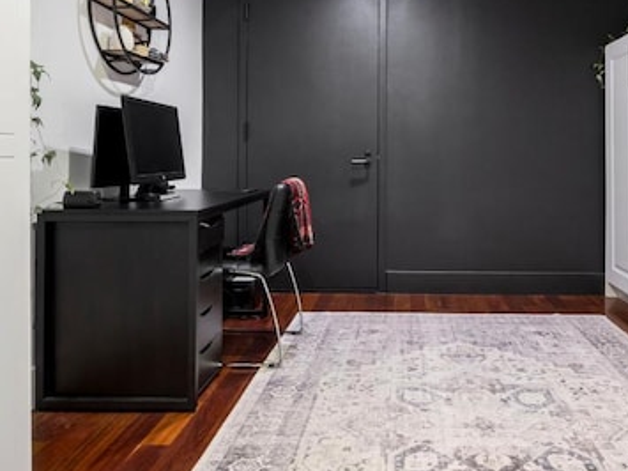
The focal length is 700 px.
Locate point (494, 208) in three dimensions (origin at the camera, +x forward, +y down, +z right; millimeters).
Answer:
(4949, -199, 1313)

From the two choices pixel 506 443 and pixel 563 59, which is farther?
pixel 563 59

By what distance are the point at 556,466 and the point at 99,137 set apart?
7.50ft

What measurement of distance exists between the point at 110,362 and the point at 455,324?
201 centimetres

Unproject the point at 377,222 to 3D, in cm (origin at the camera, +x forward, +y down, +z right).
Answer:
(507, -10, 47)

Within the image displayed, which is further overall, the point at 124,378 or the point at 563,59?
the point at 563,59

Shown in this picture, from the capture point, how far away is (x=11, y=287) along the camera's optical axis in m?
1.80

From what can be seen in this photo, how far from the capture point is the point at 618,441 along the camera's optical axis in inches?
88.1

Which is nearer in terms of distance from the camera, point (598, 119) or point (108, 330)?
point (108, 330)

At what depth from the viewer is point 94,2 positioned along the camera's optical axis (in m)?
3.33

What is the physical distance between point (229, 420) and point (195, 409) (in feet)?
0.62

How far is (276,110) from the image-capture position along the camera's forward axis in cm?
511

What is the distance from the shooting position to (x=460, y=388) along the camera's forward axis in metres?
2.85

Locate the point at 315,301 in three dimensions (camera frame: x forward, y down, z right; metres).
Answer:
(4.81, 0.45, 0.02)

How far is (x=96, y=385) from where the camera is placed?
279 cm

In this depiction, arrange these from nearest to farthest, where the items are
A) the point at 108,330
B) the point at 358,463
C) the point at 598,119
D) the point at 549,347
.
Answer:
1. the point at 358,463
2. the point at 108,330
3. the point at 549,347
4. the point at 598,119

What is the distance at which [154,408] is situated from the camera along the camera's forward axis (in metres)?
2.76

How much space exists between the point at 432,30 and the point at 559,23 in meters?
0.92

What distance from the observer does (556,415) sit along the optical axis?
8.23 ft

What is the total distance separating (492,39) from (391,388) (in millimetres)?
3008

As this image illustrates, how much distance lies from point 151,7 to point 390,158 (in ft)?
6.39

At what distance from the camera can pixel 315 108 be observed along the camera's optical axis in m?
5.06

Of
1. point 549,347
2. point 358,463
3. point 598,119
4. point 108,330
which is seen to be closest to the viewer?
point 358,463
